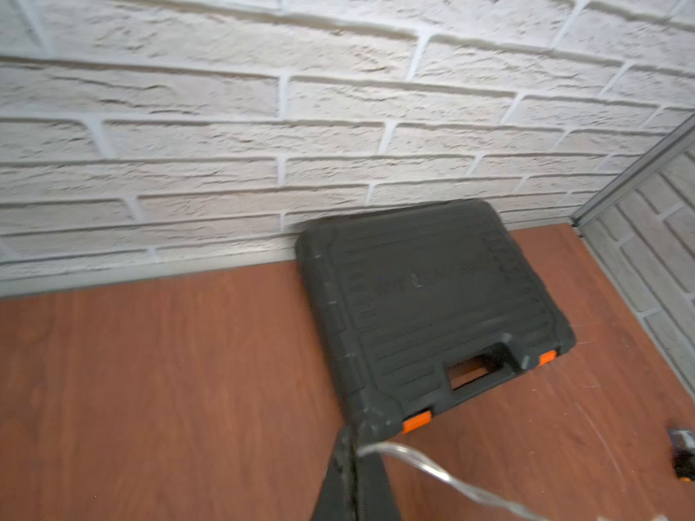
[INFO] the surface at (342, 344) vs the black tool case at (425, 297) farther: The black tool case at (425, 297).
[INFO] the surface at (105, 168) vs the surface at (505, 431) farther: The surface at (505, 431).
[INFO] the surface at (625, 18) vs the surface at (537, 294) farther: The surface at (537, 294).
[INFO] depth to the surface at (120, 269): 42 cm.
[INFO] the surface at (575, 476) camera depth: 40 cm.
